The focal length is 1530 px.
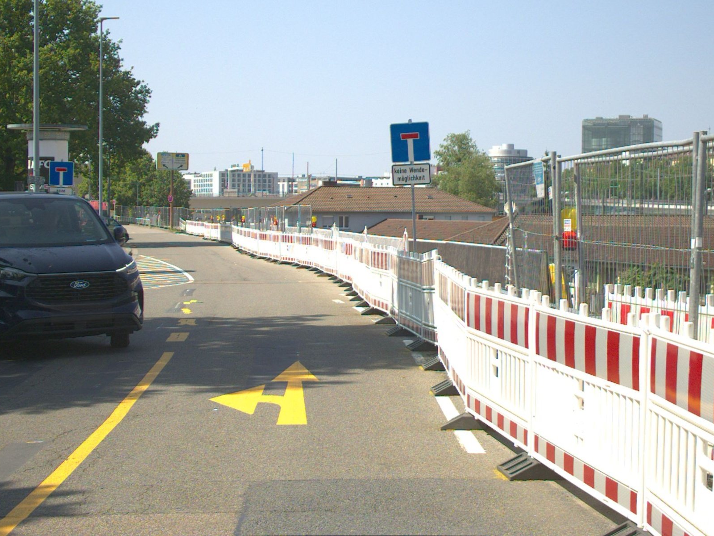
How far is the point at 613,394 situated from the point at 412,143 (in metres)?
15.8

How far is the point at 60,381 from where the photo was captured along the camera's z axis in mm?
15226

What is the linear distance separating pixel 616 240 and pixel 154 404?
15.4 feet

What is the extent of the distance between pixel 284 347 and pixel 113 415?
5.94 meters

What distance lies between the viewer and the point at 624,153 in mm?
9722

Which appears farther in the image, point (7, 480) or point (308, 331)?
point (308, 331)

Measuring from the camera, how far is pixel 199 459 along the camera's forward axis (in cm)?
1019

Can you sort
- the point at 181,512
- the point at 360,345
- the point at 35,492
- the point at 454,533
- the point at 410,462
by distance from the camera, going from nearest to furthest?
the point at 454,533, the point at 181,512, the point at 35,492, the point at 410,462, the point at 360,345

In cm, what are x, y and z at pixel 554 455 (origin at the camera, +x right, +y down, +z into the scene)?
(115, 108, 892)

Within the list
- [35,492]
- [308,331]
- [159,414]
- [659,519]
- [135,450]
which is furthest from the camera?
[308,331]

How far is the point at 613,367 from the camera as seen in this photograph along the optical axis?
7745mm

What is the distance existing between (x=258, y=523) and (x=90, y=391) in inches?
265

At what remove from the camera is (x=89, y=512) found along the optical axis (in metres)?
8.32

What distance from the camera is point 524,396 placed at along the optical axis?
32.1 ft

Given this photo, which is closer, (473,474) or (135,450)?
(473,474)

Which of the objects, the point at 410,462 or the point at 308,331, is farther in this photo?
the point at 308,331

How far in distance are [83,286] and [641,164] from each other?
9.69 meters

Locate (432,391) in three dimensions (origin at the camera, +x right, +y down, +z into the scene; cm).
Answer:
(67, 110, 1373)

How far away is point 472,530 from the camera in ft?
25.4

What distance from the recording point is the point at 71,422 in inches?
482

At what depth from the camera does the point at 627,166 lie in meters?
10.2

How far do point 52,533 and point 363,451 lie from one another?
310 cm

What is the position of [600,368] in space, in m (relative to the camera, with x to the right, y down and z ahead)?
(1.27, 0.52, 7.97)
